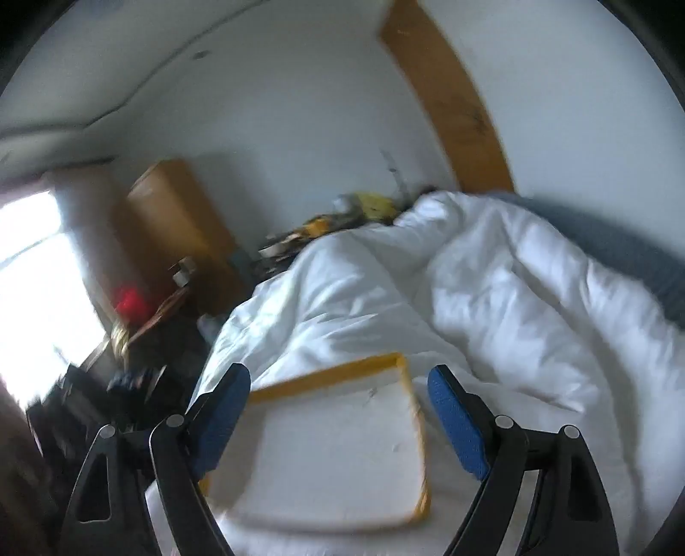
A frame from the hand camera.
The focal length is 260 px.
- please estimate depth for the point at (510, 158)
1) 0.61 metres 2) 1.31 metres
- 2
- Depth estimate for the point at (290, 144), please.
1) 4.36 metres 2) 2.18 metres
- 2
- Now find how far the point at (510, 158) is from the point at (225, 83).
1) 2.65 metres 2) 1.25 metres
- 1
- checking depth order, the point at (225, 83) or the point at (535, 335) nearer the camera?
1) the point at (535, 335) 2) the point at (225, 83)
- 1
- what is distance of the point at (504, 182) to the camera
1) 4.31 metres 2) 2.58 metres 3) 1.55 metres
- 3
